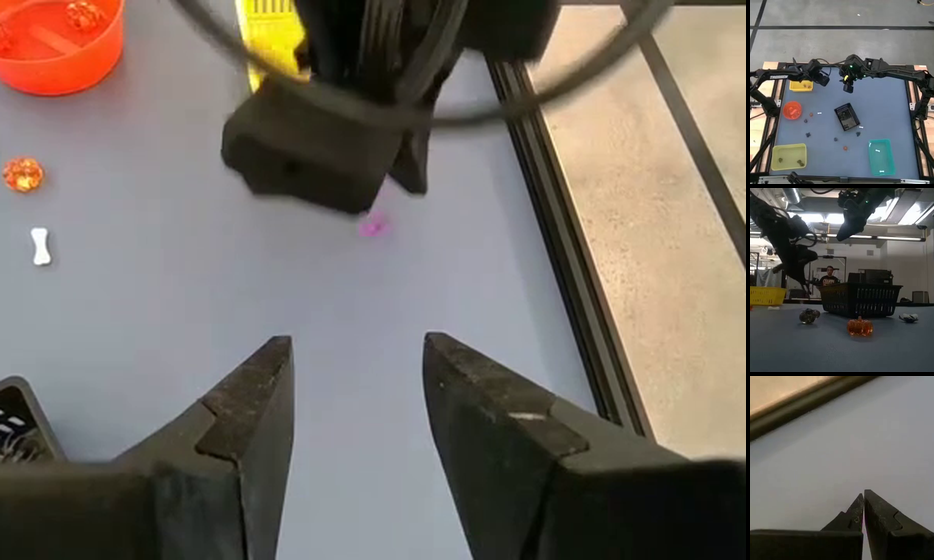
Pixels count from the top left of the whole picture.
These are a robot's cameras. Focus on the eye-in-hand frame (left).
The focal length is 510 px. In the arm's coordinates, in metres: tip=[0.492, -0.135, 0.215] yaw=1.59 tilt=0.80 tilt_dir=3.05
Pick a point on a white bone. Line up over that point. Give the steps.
White bone: pixel (39, 245)
Going straight down, the gripper lands at: (280, 457)
Error right in the picture: about -0.159 m
Error up in the picture: about 0.124 m
Picture right, in the arm's axes = (cos(yaw), sin(yaw)) = (cos(1.59), sin(1.59)) = (-0.019, 1.000)
Picture up, in the arm's axes = (-sin(yaw), cos(yaw)) = (-1.000, -0.019)
Move = error right * picture right + error up * picture up = -0.159 * (-0.019, 1.000) + 0.124 * (-1.000, -0.019) = (-0.121, -0.161) m
New position = tip + move = (0.492, -0.135) + (-0.121, -0.161) = (0.371, -0.296) m
Distance to move = sqrt((-0.121)^2 + (-0.161)^2) = 0.201 m
Already lined up (within 0.02 m)? 0.201 >= 0.02, so no
